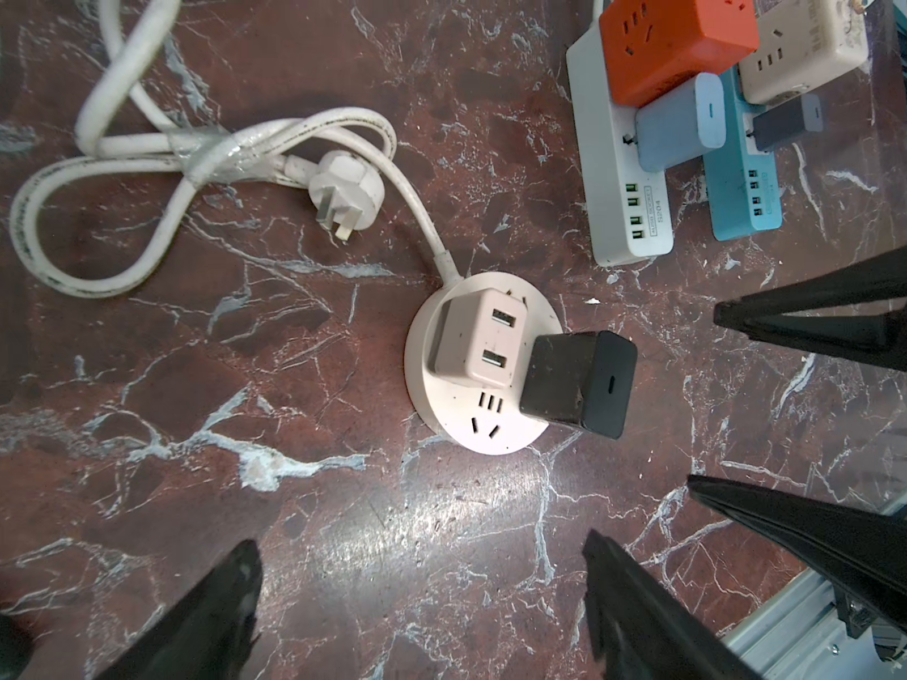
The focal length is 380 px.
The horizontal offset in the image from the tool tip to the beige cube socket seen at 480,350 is 2.5 centimetres to the right.
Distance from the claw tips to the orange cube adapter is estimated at 29.0 centimetres.
